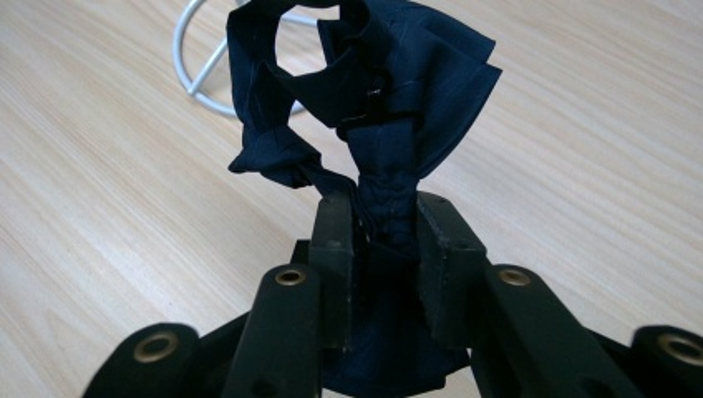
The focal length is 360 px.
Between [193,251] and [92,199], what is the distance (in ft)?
0.26

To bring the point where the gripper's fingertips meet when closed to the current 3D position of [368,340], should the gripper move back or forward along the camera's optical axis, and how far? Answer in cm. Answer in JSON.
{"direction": "back", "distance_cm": 2.3}

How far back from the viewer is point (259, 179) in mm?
229

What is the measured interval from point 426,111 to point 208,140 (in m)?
0.19

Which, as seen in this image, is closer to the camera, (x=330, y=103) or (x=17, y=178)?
(x=330, y=103)

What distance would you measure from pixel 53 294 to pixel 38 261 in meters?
0.03

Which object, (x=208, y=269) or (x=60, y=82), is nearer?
(x=208, y=269)

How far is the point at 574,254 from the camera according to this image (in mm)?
207

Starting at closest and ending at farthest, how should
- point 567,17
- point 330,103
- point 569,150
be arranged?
point 330,103 < point 569,150 < point 567,17

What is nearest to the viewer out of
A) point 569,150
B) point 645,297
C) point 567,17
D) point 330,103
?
point 330,103

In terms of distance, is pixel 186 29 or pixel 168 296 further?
pixel 186 29

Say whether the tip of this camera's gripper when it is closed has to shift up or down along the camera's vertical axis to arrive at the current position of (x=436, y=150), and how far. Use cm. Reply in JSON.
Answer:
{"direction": "up", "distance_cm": 1.9}

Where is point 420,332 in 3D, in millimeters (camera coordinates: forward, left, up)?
(91, -18, -34)

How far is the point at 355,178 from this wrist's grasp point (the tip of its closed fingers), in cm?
11.6

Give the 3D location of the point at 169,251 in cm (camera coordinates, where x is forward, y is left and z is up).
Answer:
(21.8, 11.0, -3.2)

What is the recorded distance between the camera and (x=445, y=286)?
76 millimetres

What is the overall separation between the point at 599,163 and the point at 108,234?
309 mm

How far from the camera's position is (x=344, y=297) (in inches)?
2.95

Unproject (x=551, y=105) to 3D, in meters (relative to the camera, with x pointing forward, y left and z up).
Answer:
(0.236, -0.132, 0.062)

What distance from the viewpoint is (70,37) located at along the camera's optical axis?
0.28 meters

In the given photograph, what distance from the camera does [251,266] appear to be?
0.21 m

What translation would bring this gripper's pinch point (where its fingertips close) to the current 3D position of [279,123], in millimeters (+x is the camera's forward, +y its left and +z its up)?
(4, 32, 31)

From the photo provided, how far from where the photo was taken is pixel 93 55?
0.880 ft

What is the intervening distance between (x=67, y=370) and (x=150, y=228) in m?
0.09

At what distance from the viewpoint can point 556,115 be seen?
0.23 m

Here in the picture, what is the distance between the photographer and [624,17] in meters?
0.26

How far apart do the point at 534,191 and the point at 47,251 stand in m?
0.30
